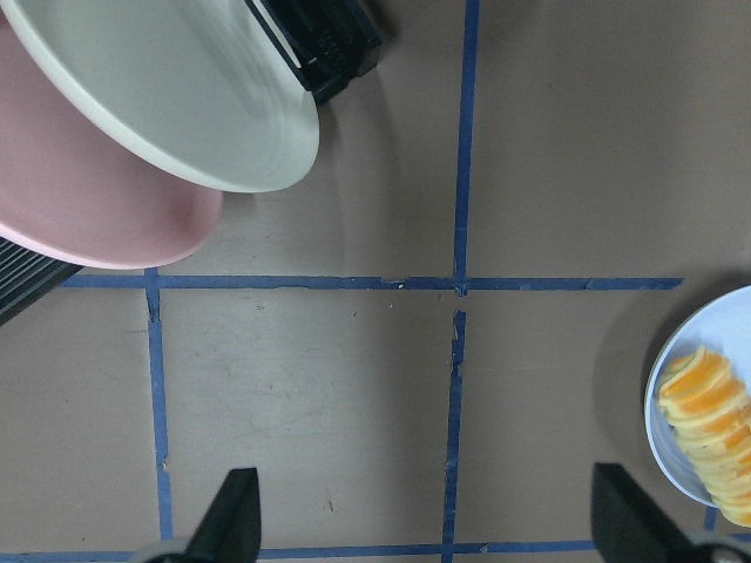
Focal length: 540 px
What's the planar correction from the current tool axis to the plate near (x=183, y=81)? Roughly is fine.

12 cm to the left, then 15 cm up

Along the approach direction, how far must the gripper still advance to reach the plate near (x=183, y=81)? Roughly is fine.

~16 cm

